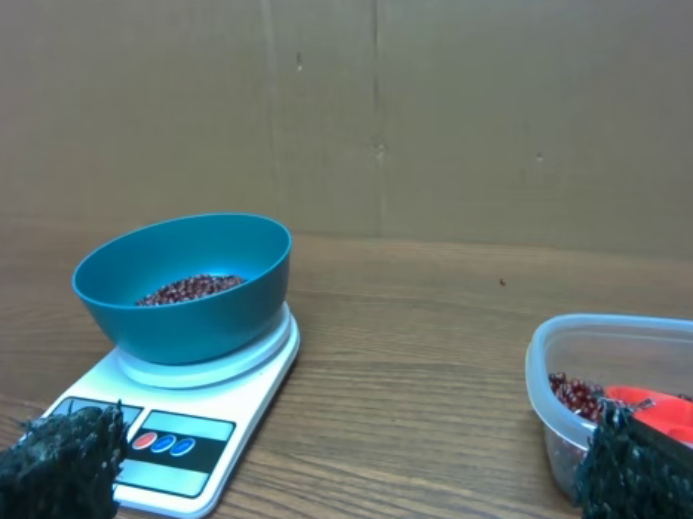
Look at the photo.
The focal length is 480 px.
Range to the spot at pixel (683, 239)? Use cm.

approx. 53.9 cm

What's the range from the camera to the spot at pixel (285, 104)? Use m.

approx. 0.618 m

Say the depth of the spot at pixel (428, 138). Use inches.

approx. 22.9 in

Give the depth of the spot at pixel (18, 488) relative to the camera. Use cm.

approx. 6.8 cm

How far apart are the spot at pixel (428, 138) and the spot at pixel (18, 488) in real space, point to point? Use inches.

approx. 22.2 in

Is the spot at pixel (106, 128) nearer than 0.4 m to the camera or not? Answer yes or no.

no

